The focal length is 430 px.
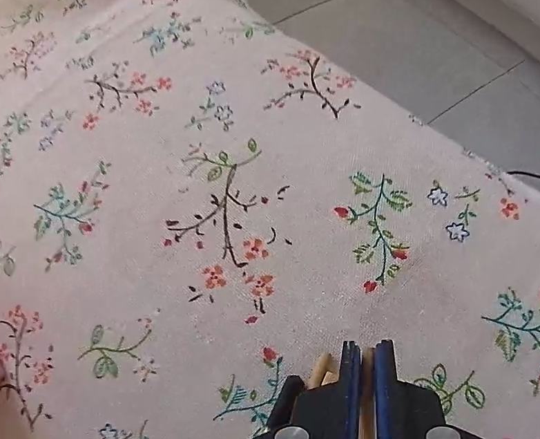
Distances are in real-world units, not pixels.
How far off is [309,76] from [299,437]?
184mm

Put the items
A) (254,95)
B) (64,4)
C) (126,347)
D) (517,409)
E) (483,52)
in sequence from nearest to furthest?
1. (517,409)
2. (126,347)
3. (254,95)
4. (64,4)
5. (483,52)

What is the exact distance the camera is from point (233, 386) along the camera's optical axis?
151 mm

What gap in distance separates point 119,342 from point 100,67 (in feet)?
0.544

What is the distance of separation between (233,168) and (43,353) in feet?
0.394

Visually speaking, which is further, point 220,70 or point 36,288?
point 220,70

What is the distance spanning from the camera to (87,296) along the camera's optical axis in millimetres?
173

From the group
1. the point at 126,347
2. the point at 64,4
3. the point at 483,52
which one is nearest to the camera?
the point at 126,347

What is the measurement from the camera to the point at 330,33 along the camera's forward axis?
608 mm

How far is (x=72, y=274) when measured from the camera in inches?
7.03

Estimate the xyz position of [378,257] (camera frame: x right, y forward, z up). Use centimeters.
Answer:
(4.3, 16.8, -1.5)

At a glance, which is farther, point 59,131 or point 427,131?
point 59,131

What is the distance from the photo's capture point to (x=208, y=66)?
0.743 feet

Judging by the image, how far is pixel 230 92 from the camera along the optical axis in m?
0.216

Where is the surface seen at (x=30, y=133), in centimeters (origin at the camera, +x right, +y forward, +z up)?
(-14.6, 22.2, 5.2)

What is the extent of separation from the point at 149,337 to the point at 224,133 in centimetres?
9.9

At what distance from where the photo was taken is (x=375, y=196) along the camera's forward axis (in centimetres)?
18.0

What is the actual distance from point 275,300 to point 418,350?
0.058 meters

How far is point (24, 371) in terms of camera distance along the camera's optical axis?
0.161 metres

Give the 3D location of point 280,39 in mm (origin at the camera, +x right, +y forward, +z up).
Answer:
(2, 234, 104)

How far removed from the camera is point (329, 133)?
0.649 ft

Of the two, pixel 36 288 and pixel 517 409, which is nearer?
pixel 517 409

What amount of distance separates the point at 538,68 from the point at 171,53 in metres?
0.601
